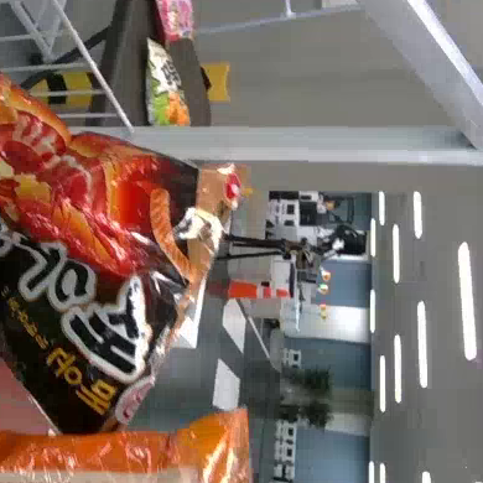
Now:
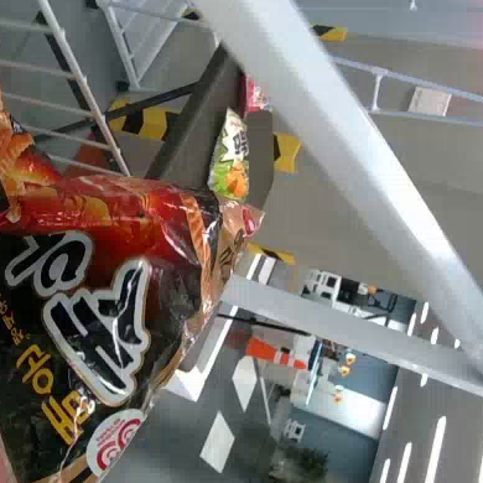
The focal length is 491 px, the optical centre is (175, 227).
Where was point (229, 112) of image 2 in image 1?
[150, 42]
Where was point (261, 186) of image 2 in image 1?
[201, 116]
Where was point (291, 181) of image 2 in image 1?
[228, 108]
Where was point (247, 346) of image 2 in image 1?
[228, 289]
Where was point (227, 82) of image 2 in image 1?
[140, 12]
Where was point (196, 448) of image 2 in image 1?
[207, 399]
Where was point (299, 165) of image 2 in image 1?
[231, 91]
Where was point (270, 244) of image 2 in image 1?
hidden
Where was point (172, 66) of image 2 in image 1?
[80, 25]
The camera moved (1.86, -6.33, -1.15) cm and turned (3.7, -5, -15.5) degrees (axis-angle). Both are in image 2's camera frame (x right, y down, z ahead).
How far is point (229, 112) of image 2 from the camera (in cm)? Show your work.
In image 1: (150, 42)
Lens distortion: small
Corrected for the turn = (150, 42) rotated by (-3.7, 5, 15.5) degrees = (238, 82)
Parallax in y = 82 - 112 = -30 px
Pixels from centre = 82 - 227 = -145 px
Depth = (focal length * move down - pixels from centre * move ahead) / parallax = (491 * (-6.33) - (-145) * (-1.15)) / (-30) = (-3108.03 - 166.75) / (-30) = -3274.78 / (-30) = 109.2 cm
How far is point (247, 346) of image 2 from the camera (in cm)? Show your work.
In image 1: (228, 289)
Lens distortion: small
Corrected for the turn = (228, 289) rotated by (-3.7, 5, 15.5) degrees = (249, 340)
Parallax in y = 340 - 346 = -6 px, too small to triangulate
Depth by eye ≈ 596.0 cm
